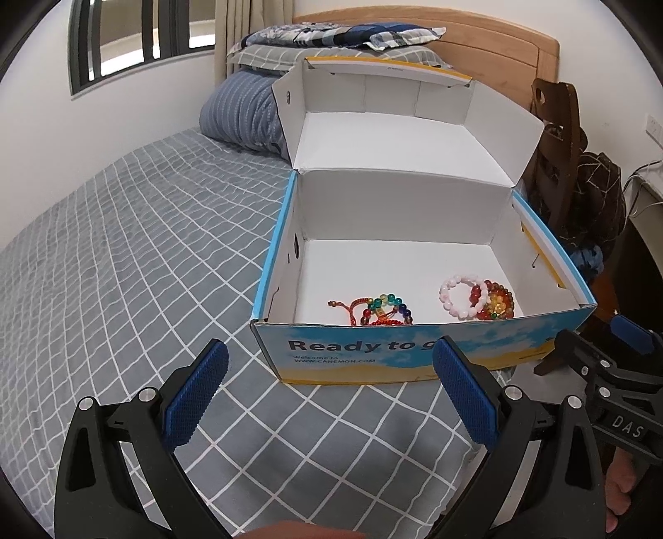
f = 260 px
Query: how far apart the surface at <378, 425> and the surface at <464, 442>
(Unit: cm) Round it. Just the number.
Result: 10
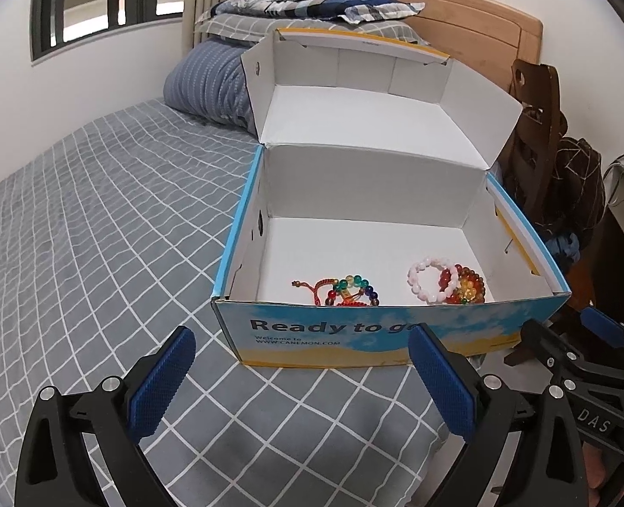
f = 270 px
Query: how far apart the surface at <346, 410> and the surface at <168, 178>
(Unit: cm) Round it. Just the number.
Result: 55
